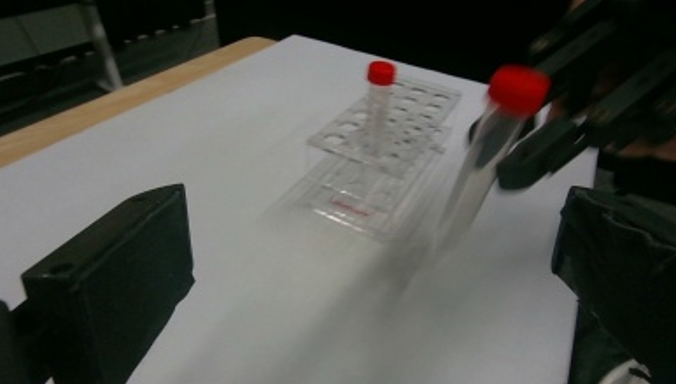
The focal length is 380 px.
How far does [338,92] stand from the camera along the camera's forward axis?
20.38 inches

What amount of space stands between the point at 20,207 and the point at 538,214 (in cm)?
46.1

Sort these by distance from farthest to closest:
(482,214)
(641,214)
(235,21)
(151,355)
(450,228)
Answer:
(235,21), (482,214), (151,355), (450,228), (641,214)

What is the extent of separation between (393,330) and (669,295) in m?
0.209

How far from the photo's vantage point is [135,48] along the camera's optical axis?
216.8 centimetres

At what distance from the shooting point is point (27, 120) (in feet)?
5.005

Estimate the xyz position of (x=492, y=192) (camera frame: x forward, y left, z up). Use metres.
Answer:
(0.370, -0.151, 0.000)

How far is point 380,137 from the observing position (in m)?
0.298

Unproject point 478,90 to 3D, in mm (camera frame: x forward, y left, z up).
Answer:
(540, -201, 145)

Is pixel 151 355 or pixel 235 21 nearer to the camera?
pixel 151 355

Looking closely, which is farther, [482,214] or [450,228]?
[482,214]

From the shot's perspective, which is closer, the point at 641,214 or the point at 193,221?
the point at 641,214

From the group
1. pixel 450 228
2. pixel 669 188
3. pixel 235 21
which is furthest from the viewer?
pixel 235 21

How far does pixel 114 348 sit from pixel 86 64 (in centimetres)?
235.1

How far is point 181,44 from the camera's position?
2226mm

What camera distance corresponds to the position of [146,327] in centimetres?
7.5

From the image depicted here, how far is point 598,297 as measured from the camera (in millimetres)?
78

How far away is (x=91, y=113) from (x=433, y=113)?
429 millimetres

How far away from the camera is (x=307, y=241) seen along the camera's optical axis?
1.031 feet

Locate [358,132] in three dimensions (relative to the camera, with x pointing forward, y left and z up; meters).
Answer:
(0.316, -0.017, 0.049)

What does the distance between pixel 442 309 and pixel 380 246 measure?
6.9 cm

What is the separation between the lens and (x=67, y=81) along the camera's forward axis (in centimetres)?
178.4

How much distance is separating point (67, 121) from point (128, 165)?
6.52 inches
